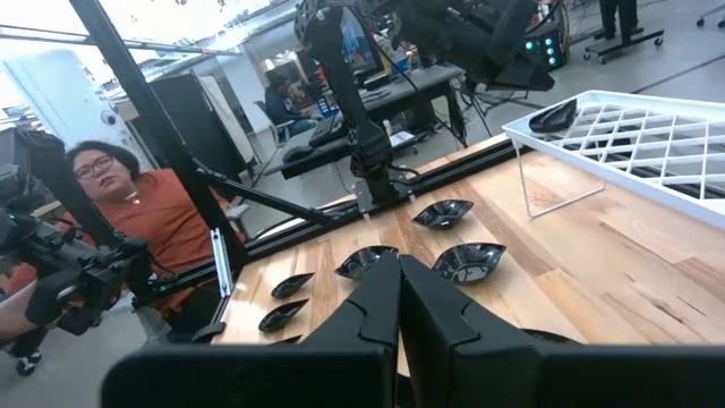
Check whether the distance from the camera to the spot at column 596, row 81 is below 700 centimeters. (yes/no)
yes
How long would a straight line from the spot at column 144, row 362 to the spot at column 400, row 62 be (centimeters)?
My estimate is 190.8 centimeters.
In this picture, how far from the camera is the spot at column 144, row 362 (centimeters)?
3.6 centimeters, roughly.
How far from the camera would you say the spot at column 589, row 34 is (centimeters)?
Somewhere near 397.9 centimeters.
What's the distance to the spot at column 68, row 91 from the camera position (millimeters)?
It's about 3648 millimeters away.
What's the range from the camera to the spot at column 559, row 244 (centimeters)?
I'd estimate 50.0 centimeters.
